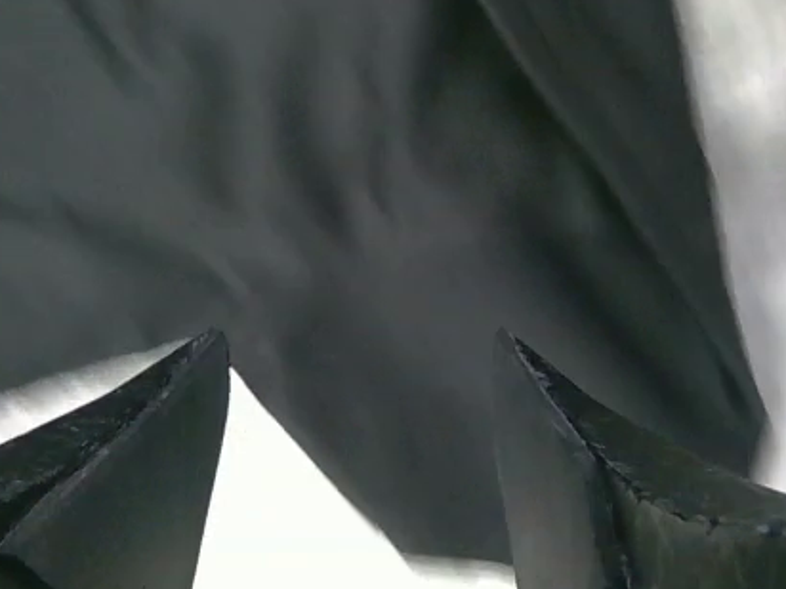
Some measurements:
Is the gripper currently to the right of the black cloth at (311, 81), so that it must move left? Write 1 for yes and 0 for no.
1
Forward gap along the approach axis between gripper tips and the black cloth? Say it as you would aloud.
Nine centimetres.
